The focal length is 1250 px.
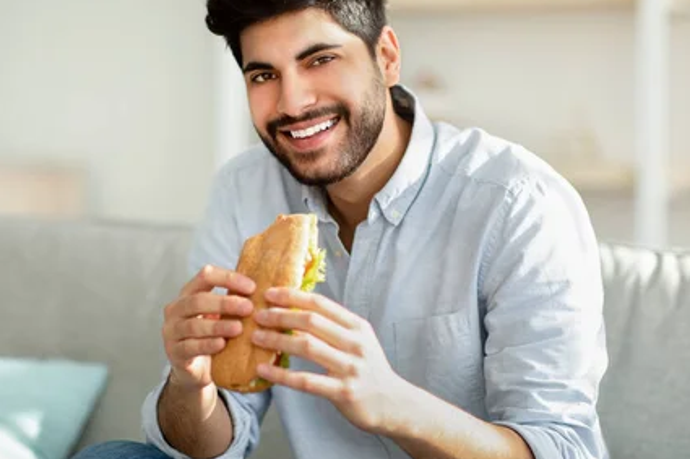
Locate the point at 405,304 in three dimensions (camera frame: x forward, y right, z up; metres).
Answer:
(1.73, 0.08, -0.10)

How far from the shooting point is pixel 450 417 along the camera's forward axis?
4.74 feet

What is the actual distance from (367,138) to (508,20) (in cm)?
247

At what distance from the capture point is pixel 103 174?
172 inches

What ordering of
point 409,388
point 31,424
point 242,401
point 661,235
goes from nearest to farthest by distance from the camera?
point 409,388 → point 242,401 → point 31,424 → point 661,235

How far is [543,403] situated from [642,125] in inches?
88.6

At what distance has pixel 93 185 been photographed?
439 cm

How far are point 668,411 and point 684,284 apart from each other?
8.3 inches

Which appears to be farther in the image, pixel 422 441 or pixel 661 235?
pixel 661 235

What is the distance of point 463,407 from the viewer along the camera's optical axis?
1692mm

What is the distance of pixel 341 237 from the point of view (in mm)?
1885

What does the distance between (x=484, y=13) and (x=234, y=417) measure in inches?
105

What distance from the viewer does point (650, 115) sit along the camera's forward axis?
3625mm

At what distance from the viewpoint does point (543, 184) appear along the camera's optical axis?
169 cm

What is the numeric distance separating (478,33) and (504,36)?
0.09 metres

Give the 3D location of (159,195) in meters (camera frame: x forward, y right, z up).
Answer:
(4.34, -0.64, 0.12)

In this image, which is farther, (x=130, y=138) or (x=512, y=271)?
(x=130, y=138)

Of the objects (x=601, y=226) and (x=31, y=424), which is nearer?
(x=31, y=424)

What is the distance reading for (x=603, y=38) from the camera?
4.06m

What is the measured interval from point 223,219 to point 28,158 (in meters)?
2.68

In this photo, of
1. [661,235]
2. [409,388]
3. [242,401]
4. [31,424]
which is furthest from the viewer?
[661,235]

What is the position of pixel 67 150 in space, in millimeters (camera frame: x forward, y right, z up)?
(4403, -978, 280)

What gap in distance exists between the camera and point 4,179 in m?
3.91
